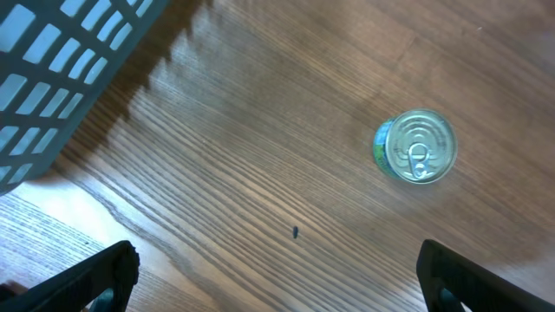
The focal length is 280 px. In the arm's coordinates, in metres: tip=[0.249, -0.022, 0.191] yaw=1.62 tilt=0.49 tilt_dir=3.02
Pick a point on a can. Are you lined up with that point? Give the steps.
Can: pixel (414, 139)
Going straight down, the gripper lands at: (259, 192)
Gap right in the picture ≈ 0.154 m
Gap up in the picture ≈ 0.056 m
Picture right, in the arm's axes = (cos(yaw), sin(yaw)) = (cos(1.62), sin(1.62)) = (-0.049, 0.999)
Picture up, in the arm's axes = (-sin(yaw), cos(yaw)) = (-0.999, -0.049)
Move = gap right × picture right + gap up × picture up = 0.154 × (-0.049, 0.999) + 0.056 × (-0.999, -0.049) = (-0.063, 0.151) m
New position = tip + move = (0.249, -0.022) + (-0.063, 0.151) = (0.186, 0.129) m
Distance to move = √((-0.063)² + 0.151²) = 0.164 m
Lined up (within 0.02 m)? 0.164 ≥ 0.02, so no
